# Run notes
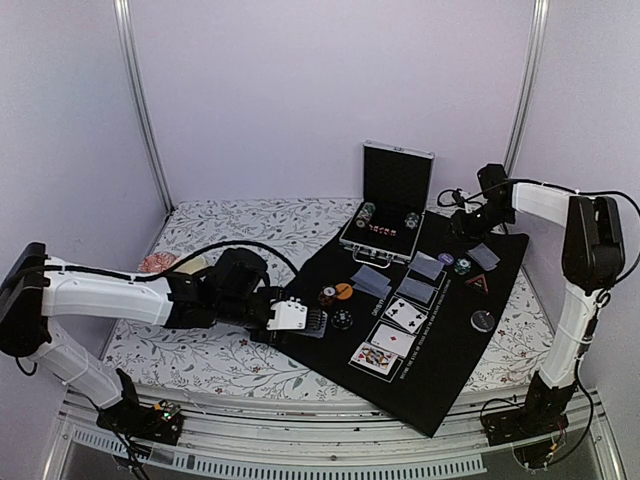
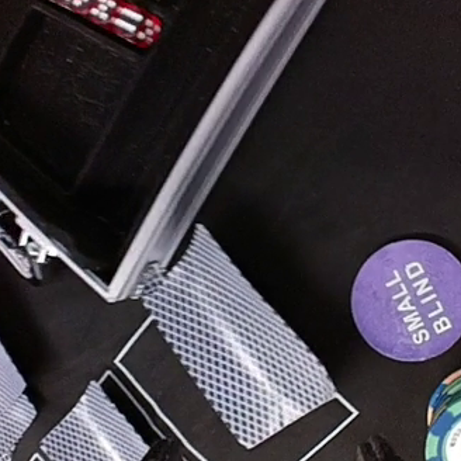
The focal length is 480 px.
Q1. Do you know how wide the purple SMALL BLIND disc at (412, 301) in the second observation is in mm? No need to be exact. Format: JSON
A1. {"estimate_mm": 47}

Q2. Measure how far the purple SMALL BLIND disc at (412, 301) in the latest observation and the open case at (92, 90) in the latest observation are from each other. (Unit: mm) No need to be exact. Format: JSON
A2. {"estimate_mm": 179}

